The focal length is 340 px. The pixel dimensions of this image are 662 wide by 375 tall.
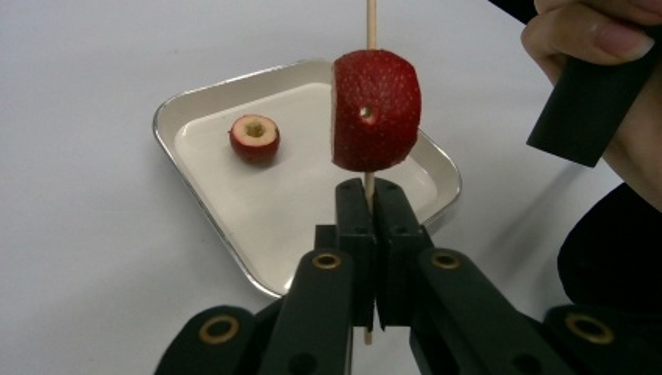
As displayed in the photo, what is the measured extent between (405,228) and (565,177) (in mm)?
256

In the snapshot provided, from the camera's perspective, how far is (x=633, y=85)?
0.363ft

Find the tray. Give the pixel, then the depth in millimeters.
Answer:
(194, 100), 212 millimeters

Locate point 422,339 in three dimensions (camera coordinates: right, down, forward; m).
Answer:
(0.019, 0.032, 0.071)

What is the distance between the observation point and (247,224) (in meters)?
0.18

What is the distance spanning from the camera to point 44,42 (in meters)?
0.23

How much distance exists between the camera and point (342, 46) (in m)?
0.31

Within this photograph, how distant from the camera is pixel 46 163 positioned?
180mm

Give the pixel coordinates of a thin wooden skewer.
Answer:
[372,24]

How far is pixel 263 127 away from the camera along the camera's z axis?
0.665 feet

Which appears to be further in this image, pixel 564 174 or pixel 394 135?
pixel 564 174

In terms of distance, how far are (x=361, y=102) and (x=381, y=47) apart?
0.910 ft

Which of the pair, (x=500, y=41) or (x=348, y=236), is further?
(x=500, y=41)

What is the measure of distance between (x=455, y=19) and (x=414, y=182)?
280 mm

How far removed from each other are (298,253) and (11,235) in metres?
0.13

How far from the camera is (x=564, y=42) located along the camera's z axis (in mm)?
114

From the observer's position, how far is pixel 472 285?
0.06m

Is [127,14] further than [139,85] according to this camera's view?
Yes

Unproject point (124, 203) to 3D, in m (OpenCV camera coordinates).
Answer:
(-0.108, 0.008, 0.176)
